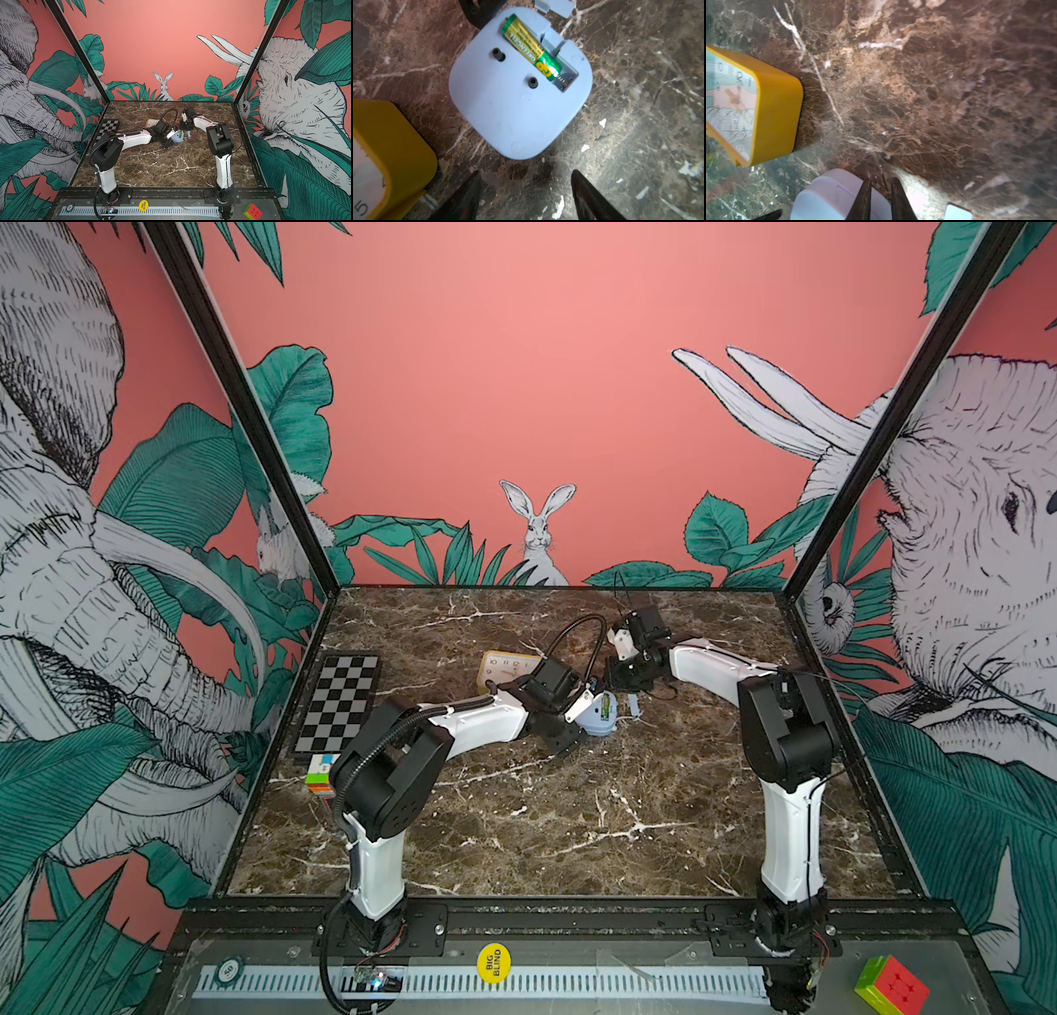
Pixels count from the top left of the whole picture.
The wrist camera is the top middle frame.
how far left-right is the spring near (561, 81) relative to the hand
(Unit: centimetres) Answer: right by 2.5
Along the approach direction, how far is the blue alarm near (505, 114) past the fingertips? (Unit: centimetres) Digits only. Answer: 1.0
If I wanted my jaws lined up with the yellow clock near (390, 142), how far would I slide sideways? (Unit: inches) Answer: left by 4.2
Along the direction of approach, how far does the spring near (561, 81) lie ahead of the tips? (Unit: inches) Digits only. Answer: 0.8
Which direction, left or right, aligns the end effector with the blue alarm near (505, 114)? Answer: left
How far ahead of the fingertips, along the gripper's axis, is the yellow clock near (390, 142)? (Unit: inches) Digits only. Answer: 0.5
